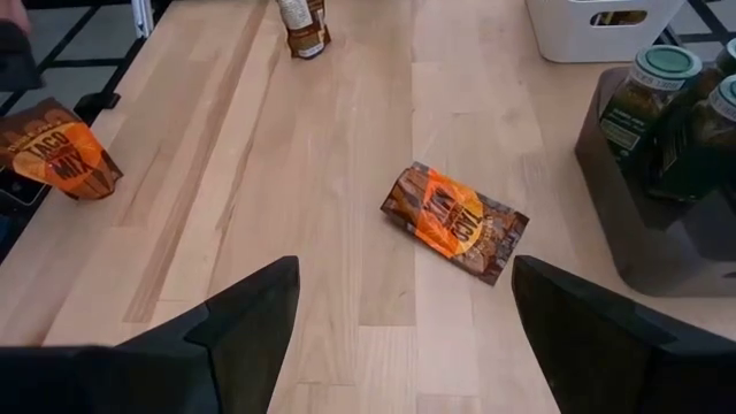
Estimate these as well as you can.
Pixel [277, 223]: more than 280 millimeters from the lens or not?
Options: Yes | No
Yes
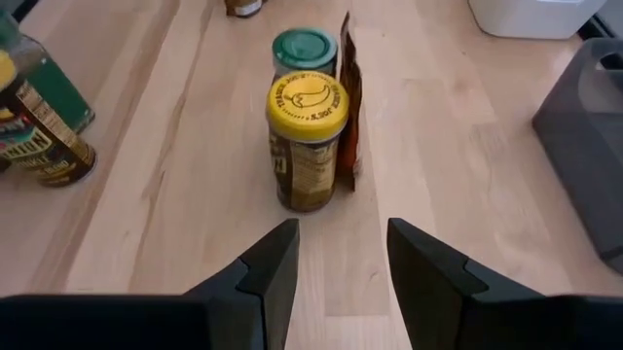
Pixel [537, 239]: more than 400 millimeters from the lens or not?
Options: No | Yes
No
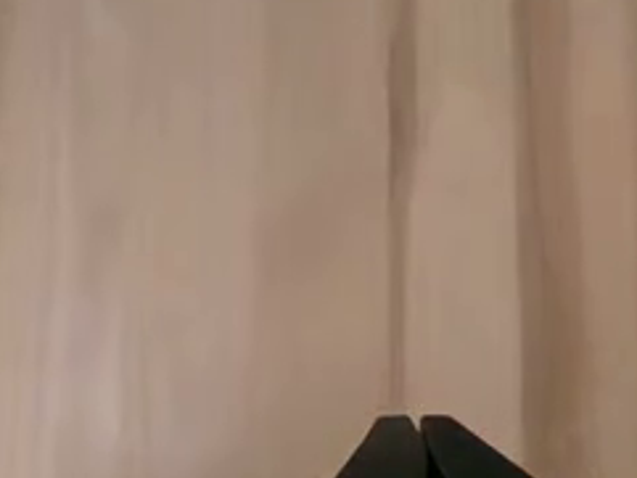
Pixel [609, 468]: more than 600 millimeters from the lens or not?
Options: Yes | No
No
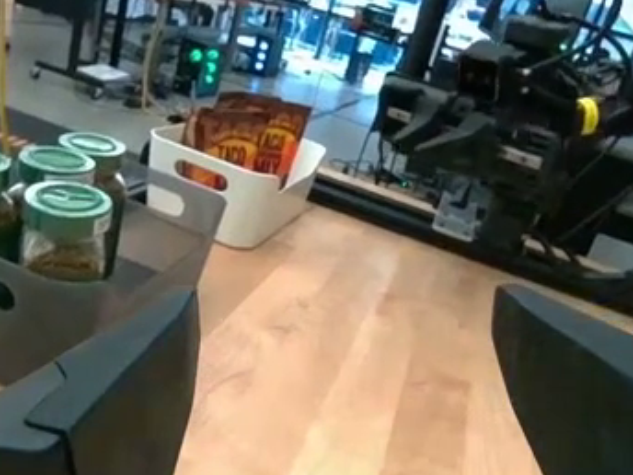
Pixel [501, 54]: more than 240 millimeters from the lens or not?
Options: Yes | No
Yes
